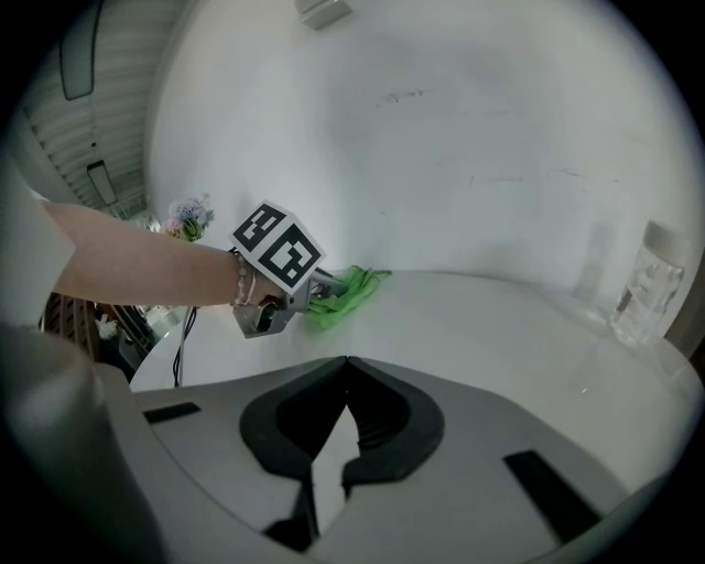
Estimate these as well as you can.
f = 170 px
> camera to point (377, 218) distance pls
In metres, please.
~0.308 metres
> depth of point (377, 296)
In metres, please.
~0.289 metres
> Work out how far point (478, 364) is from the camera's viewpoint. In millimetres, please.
~140 millimetres
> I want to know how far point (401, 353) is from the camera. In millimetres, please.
~185 millimetres
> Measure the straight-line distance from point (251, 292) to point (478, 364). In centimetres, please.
~26.6 centimetres
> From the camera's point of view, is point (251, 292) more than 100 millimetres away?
Yep
